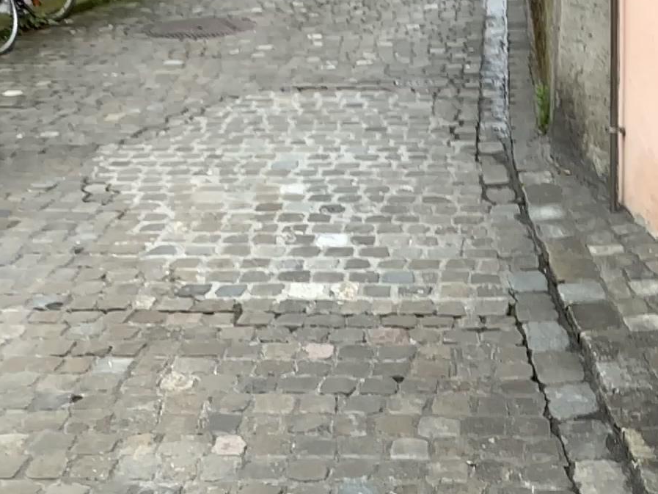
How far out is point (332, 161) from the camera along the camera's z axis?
14.6ft

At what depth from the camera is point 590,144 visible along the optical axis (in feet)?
13.3

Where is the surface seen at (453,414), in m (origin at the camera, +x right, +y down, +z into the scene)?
(0.29, 0.39, 2.71)

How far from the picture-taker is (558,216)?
3.69 meters

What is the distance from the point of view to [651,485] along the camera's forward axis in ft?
7.73

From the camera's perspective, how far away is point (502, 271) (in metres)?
3.39

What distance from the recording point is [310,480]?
2.51 metres

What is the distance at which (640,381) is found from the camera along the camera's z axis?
2.71 meters

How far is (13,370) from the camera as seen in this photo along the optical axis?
305 centimetres

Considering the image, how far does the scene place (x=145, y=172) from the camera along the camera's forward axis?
445cm

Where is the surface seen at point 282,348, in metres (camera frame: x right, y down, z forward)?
(-0.12, 0.26, 3.07)

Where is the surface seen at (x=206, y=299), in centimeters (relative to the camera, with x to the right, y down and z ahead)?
(-35, 15, 337)
